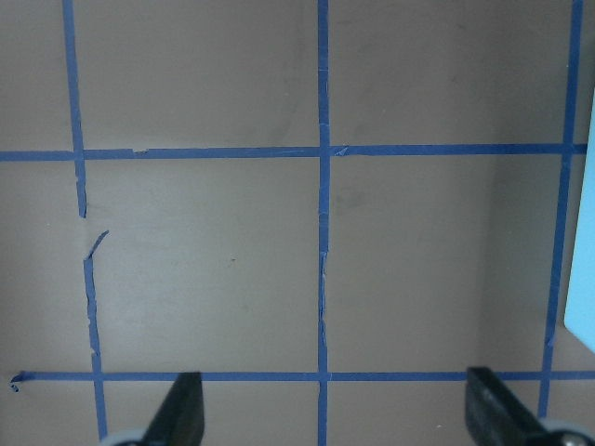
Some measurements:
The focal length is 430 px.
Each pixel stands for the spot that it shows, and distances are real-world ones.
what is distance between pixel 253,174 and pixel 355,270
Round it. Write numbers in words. fourteen centimetres
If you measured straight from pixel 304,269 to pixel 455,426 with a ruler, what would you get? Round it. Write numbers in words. twenty-four centimetres
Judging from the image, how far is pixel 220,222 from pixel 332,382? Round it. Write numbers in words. twenty-one centimetres
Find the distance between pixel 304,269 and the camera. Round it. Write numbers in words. forty-five centimetres
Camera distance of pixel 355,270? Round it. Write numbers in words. forty-five centimetres
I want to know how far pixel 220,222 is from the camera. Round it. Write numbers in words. forty-four centimetres
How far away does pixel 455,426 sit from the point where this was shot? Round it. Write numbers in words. forty-seven centimetres
